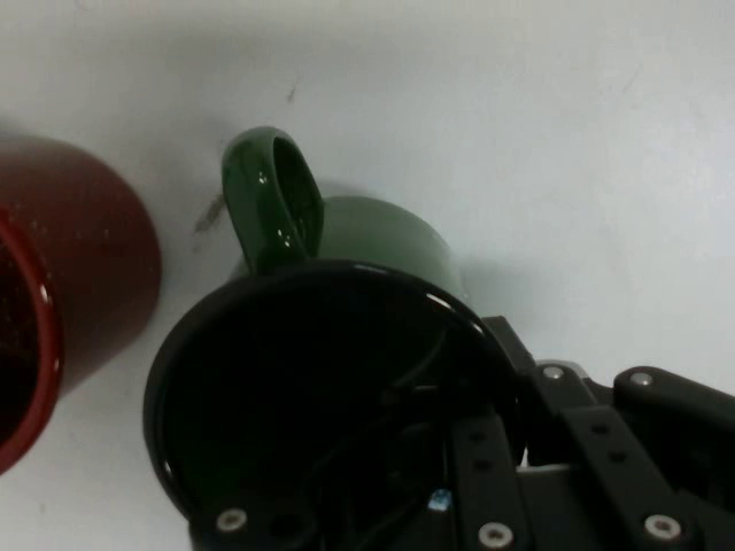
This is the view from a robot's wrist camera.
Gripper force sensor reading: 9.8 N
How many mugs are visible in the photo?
Two mugs.

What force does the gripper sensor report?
9.8 N.

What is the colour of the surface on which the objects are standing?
The surface is white.

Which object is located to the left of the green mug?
A red mug is located to the left of the green mug.

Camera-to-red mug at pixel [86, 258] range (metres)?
0.196

